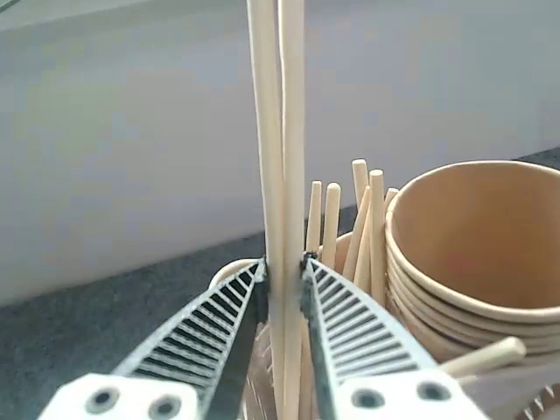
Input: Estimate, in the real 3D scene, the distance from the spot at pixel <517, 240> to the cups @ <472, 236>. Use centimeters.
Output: Just about 1.7 centimeters.
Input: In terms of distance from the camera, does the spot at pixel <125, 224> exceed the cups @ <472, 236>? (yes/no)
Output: yes
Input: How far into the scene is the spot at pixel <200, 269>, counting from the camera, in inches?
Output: It's about 16.1 inches away.
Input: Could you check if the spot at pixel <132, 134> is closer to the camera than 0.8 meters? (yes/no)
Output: yes
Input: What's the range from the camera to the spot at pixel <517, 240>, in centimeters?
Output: The depth is 16.2 centimeters.
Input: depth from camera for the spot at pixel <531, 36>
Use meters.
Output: 0.376 meters from the camera.
